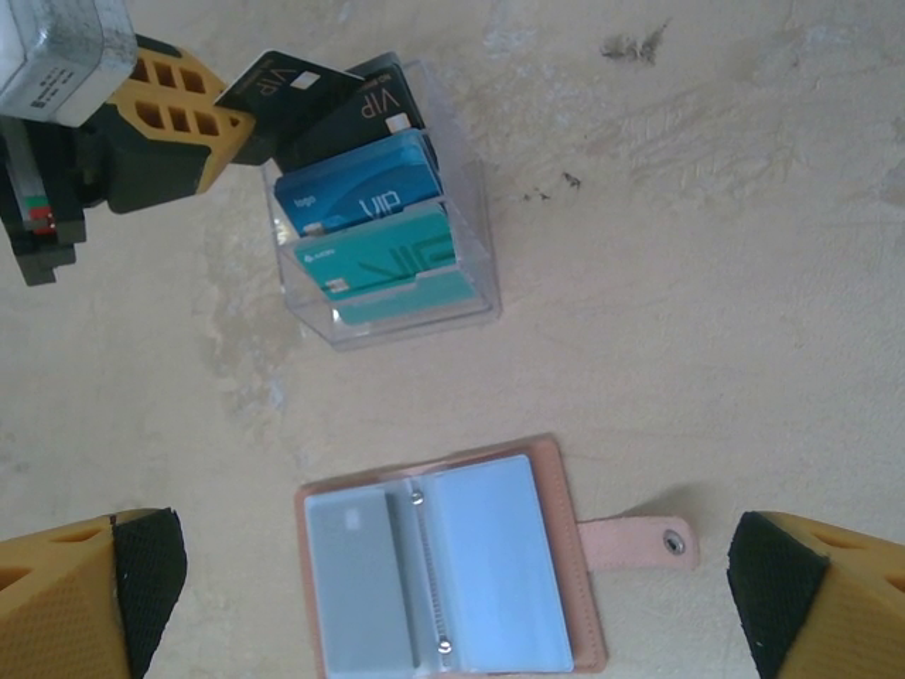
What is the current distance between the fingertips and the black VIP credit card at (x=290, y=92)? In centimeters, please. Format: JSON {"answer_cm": 21.8}
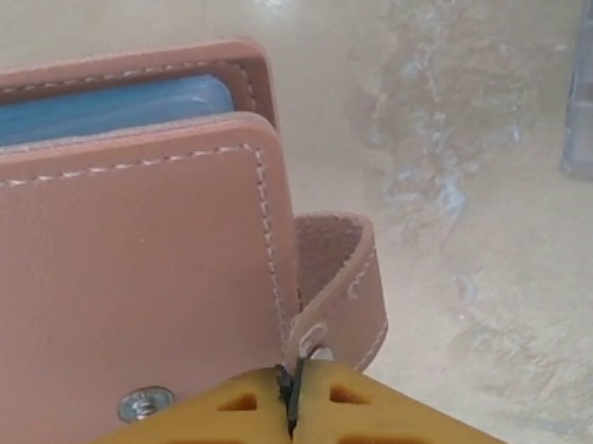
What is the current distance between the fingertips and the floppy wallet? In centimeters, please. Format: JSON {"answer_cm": 4.5}
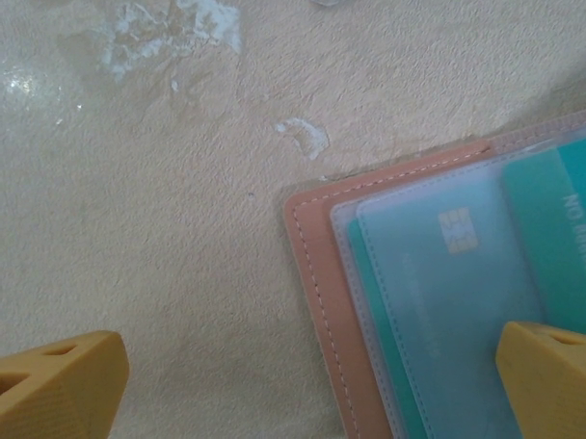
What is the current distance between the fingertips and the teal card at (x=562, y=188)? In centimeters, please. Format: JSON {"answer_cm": 7.3}
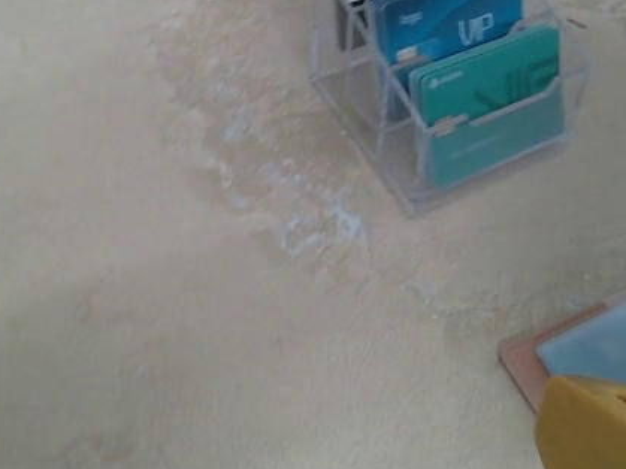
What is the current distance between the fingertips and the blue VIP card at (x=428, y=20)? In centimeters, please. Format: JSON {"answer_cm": 22.9}
